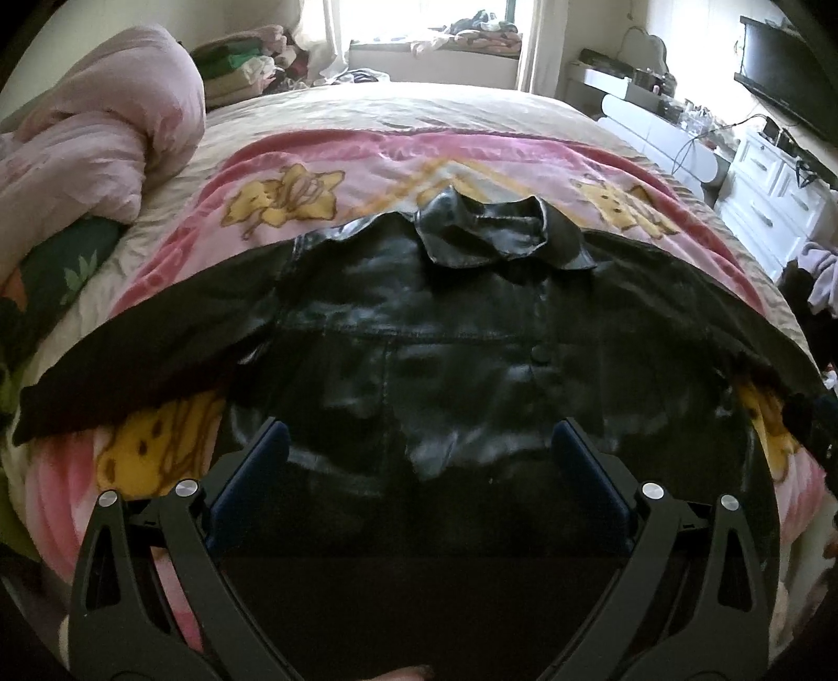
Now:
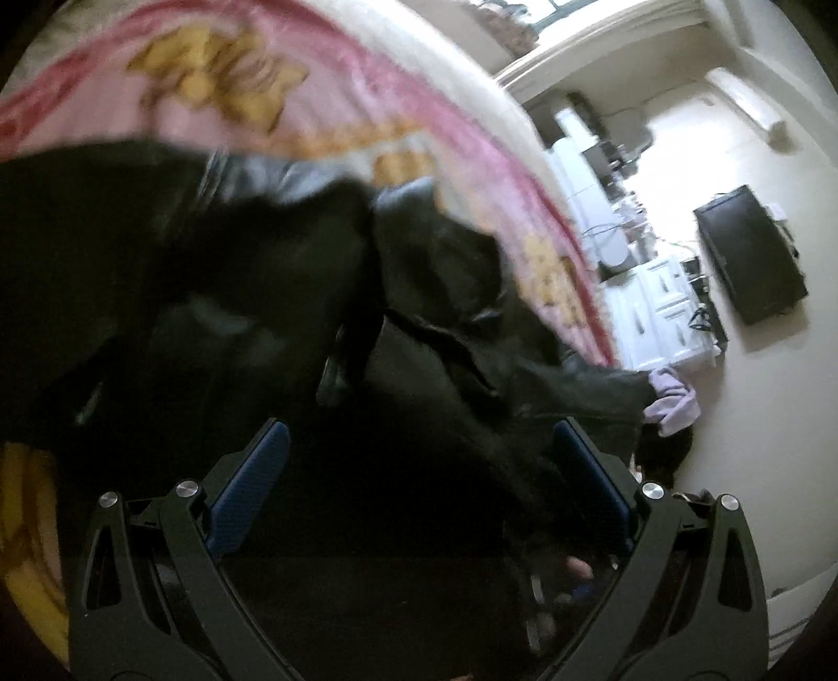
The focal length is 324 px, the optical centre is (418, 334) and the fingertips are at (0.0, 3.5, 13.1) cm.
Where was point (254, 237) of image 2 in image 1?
[335, 261]
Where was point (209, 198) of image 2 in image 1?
[299, 253]
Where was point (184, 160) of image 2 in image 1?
[280, 245]
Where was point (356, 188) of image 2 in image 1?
[398, 213]
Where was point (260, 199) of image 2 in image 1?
[329, 240]
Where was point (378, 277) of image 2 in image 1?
[426, 253]
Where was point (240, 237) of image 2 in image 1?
[327, 264]
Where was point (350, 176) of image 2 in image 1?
[395, 211]
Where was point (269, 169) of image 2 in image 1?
[331, 228]
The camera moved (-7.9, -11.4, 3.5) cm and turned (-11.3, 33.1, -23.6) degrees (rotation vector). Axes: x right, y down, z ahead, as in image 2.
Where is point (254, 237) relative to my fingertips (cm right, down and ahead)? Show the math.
Match in image 1: (335, 261)
Lens distortion: significant, but it mostly cancels in the depth
Without the rotation = (335, 261) rotated by (11.3, -33.1, 23.6) degrees = (131, 51)
Shift in y = 51 − 237 = -186 px
Pixels from centre = 51 − 334 = -283 px
Depth = (focal length × move down − pixels from centre × move ahead) / shift = (324 × (-11.4) − (-283) × 3.5) / (-186) = (-3693.6 − (-990.5)) / (-186) = -2703.1 / (-186) = 14.5 cm
Right of the camera ≈ -8.4 cm
Down from the camera ≈ -5.0 cm
From the fingertips = (right, down, depth) − fingertips = (-8.4, -5.0, 14.5) − (0.0, 3.5, 13.1) = (-8.4, -8.5, 1.4) cm
Would the fingertips close on that exact spot? no
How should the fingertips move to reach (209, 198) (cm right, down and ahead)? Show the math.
Match in image 1: (299, 253)
Lens distortion: significant, but it mostly cancels in the depth
Without the rotation = (299, 253) rotated by (11.3, -33.1, 23.6) degrees = (60, -11)
Shift in y = -11 − 198 = -209 px
Pixels from centre = -11 − 334 = -345 px
Depth = (focal length × move down − pixels from centre × move ahead) / shift = (324 × (-11.4) − (-345) × 3.5) / (-209) = (-3693.6 − (-1207.5)) / (-209) = -2486.1 / (-209) = 11.9 cm
Right of the camera ≈ -9.8 cm
Down from the camera ≈ -6.4 cm
From the fingertips = (right, down, depth) − fingertips = (-9.8, -6.4, 11.9) − (0.0, 3.5, 13.1) = (-9.8, -9.9, -1.2) cm
Would the fingertips close on that exact spot? no
